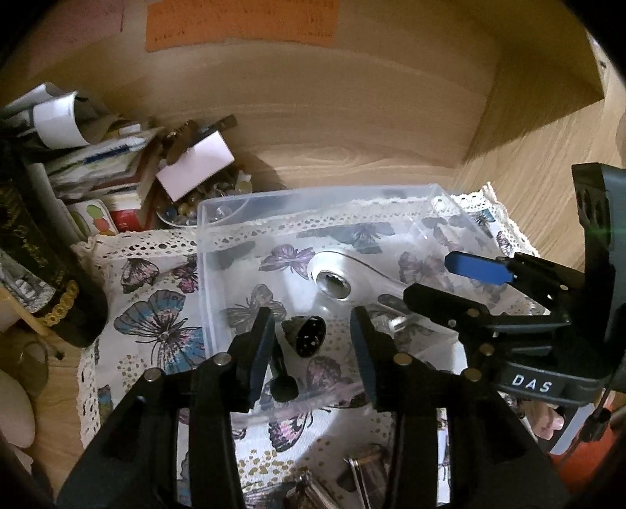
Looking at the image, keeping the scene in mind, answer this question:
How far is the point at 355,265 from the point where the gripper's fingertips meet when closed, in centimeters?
7.5

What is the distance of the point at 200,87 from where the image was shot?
19.2 centimetres

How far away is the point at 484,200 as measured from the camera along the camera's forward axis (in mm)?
353

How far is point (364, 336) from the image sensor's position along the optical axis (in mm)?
93

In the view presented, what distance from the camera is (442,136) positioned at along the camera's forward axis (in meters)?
0.338

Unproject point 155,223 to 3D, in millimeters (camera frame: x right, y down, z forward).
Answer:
(-149, -28, 193)

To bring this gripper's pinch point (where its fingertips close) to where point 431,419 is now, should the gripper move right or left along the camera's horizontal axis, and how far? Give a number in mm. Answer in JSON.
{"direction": "right", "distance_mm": 32}

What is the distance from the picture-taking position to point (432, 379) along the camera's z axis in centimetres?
6.8

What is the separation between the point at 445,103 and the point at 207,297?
412 millimetres

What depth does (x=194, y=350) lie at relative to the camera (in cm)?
15.9

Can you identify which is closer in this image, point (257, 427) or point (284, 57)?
point (257, 427)

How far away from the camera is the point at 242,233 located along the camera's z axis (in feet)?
0.756

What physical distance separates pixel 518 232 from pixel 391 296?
0.306m

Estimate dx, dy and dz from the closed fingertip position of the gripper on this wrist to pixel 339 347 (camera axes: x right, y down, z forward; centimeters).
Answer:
(2.2, 4.3, 5.3)

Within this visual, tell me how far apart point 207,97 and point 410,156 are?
1.039 feet

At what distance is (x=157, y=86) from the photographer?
0.551 feet

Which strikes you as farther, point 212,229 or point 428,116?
point 428,116

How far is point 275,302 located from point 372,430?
135 mm

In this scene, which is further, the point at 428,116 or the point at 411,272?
the point at 428,116

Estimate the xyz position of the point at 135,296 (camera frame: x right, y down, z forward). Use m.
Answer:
(-0.159, 0.040, 0.171)

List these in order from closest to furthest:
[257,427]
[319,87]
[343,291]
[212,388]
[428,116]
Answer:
[212,388]
[257,427]
[343,291]
[319,87]
[428,116]

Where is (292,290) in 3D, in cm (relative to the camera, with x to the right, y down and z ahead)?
(-1.8, 3.4, 21.6)

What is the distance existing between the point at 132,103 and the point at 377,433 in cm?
38.7

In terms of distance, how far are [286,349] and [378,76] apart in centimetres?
32.4

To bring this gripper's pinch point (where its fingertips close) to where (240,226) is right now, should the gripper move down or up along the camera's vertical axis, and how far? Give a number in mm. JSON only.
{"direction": "up", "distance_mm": 60}

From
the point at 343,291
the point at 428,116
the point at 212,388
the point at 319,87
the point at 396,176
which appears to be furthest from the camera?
the point at 396,176

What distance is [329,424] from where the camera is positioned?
0.459 feet
